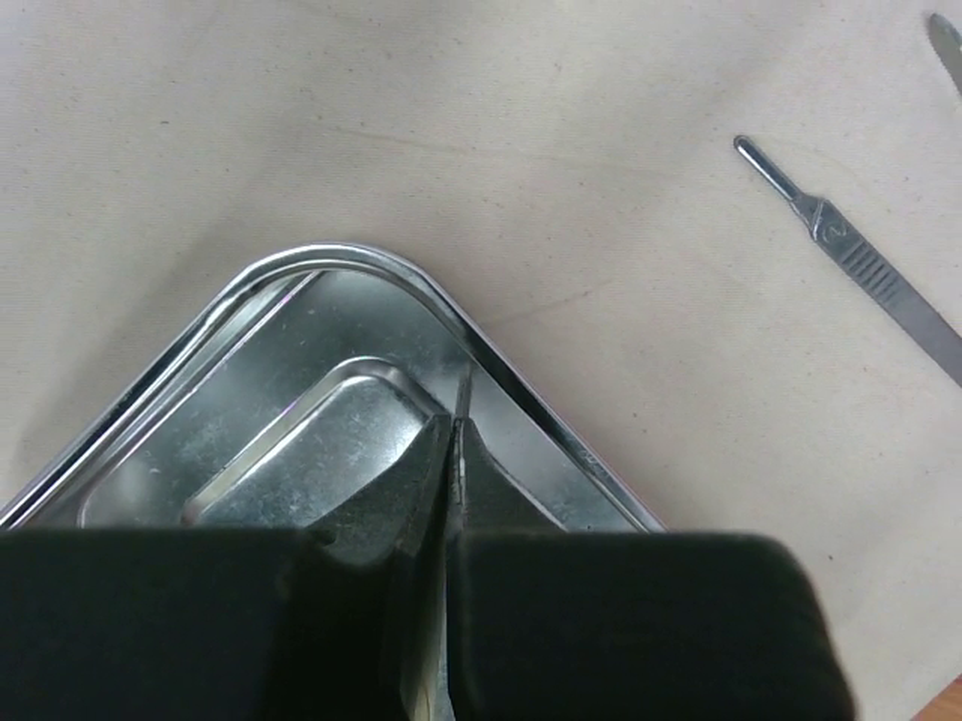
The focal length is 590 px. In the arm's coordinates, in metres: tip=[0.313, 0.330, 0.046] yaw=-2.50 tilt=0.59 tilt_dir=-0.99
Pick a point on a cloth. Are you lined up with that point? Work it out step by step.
Cloth: pixel (532, 149)
Where the gripper would land: (451, 403)
Gap right in the picture: about 0.021 m
Gap up in the picture: about 0.070 m
Picture right, in the arm's axes = (cos(yaw), sin(yaw)) = (cos(-2.50), sin(-2.50)) = (-0.801, -0.598)
Picture up, in the arm's axes = (-sin(yaw), cos(yaw)) = (0.598, -0.801)
Move = gap right * picture right + gap up * picture up = 0.021 * (-0.801, -0.598) + 0.070 * (0.598, -0.801) = (0.025, -0.069) m
Goal = tip + move = (0.313, 0.330) + (0.025, -0.069) = (0.338, 0.261) m
Distance to move = sqrt(0.025^2 + (-0.069)^2) = 0.073 m
Lined up (within 0.02 m)? 0.073 >= 0.02, so no
